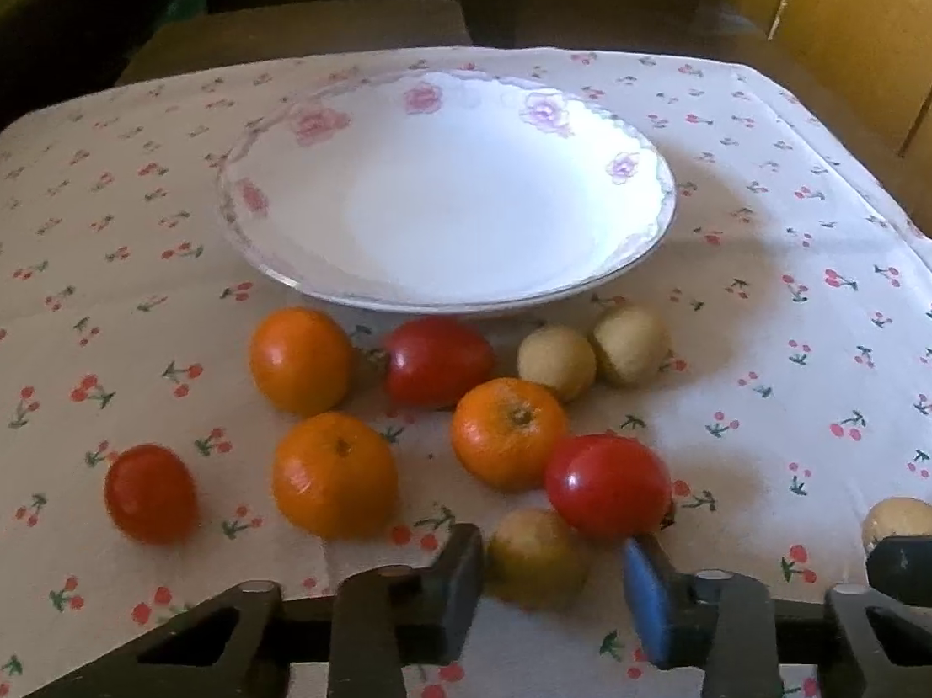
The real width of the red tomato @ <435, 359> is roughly 3.3 centimeters.
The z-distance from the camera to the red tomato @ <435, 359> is 18.5 centimeters.
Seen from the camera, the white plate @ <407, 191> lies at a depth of 26.1 centimeters.
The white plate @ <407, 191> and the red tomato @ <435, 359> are 11.5 centimeters apart.
